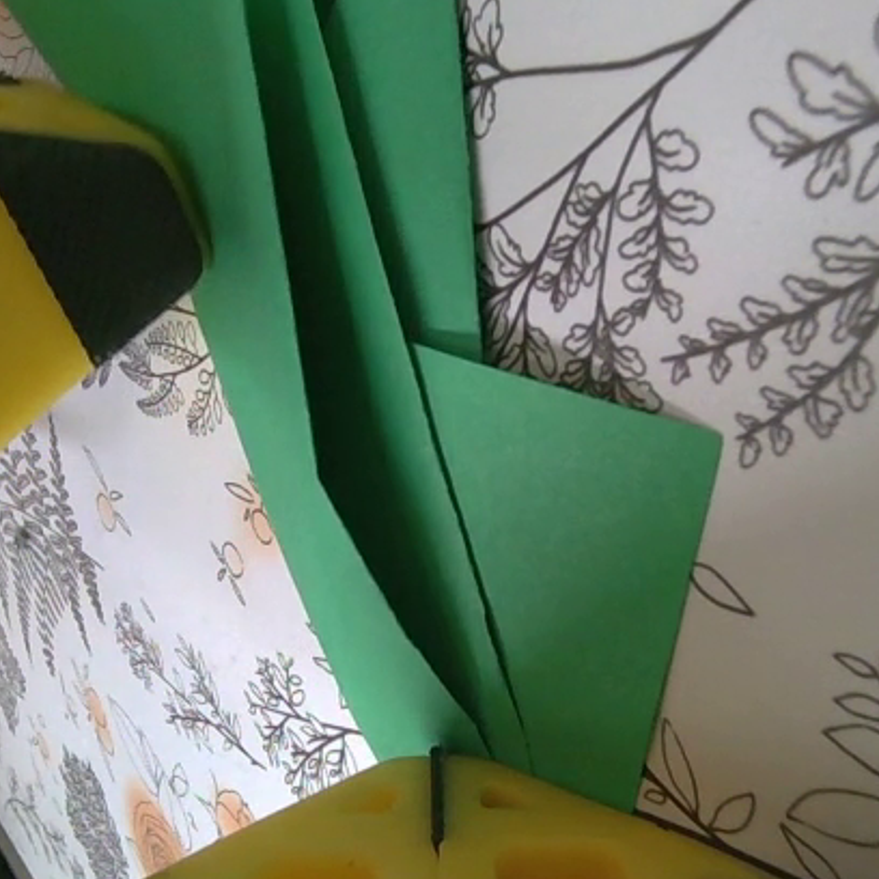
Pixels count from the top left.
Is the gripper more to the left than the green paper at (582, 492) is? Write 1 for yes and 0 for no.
1
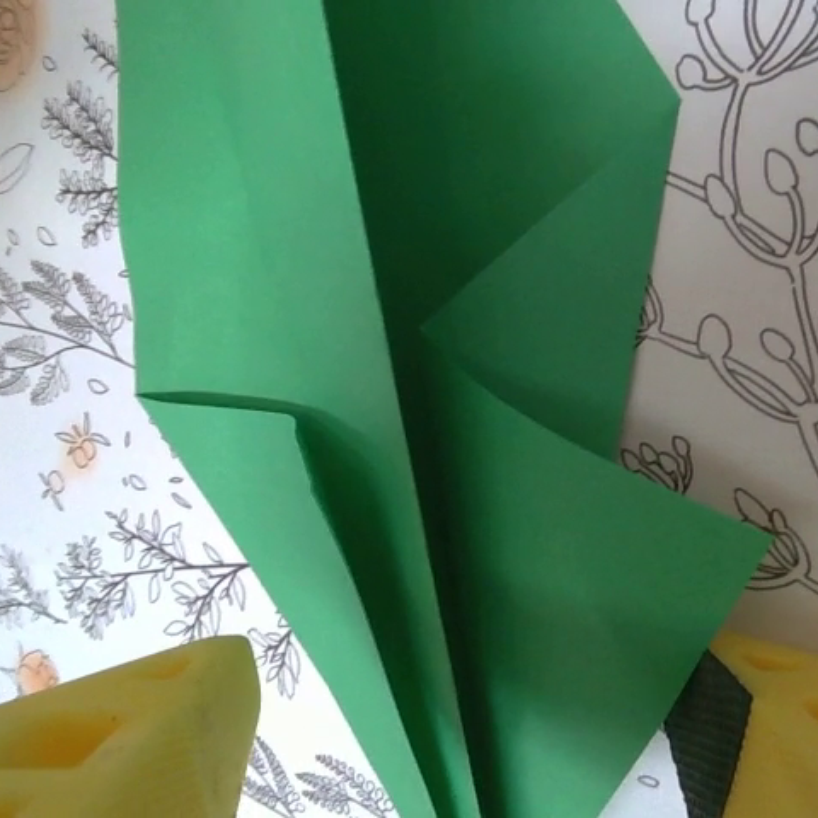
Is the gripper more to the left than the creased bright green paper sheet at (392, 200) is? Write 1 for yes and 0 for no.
0
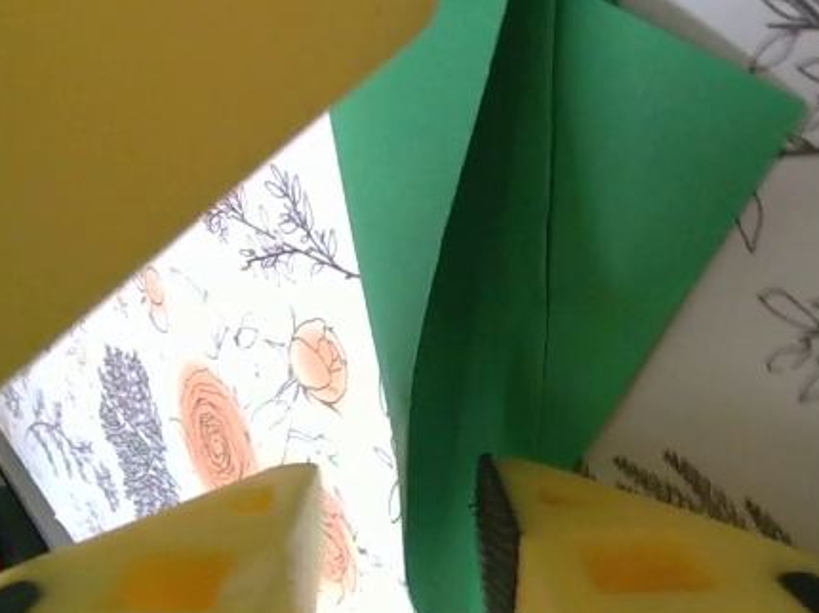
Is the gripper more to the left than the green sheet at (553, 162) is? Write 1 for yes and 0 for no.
1
